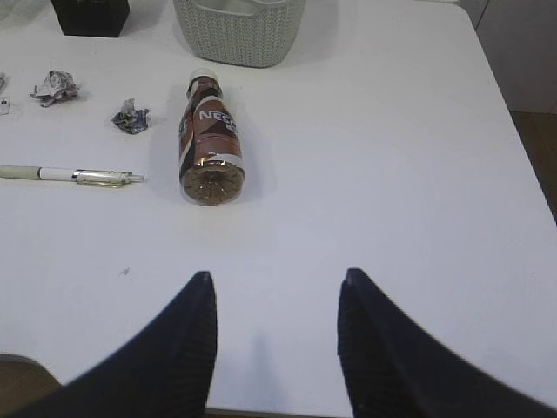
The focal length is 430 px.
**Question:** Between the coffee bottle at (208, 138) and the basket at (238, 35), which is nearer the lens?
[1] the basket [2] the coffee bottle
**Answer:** 2

